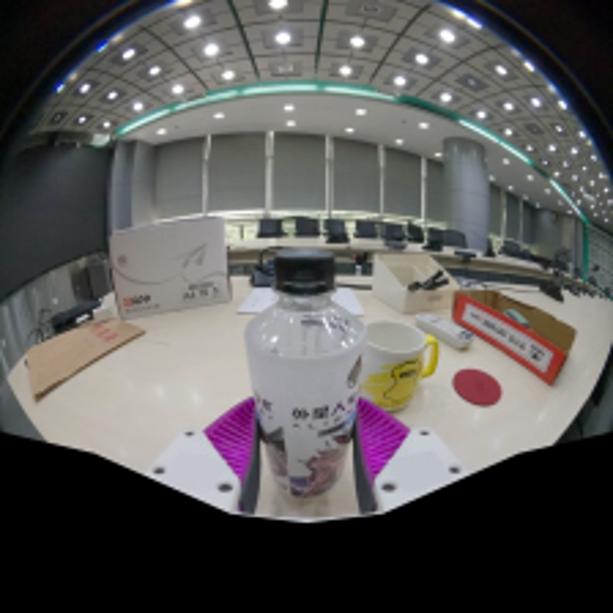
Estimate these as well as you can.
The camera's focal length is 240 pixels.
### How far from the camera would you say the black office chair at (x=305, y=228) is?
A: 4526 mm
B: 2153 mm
A

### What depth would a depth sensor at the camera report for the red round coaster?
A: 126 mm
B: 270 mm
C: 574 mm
B

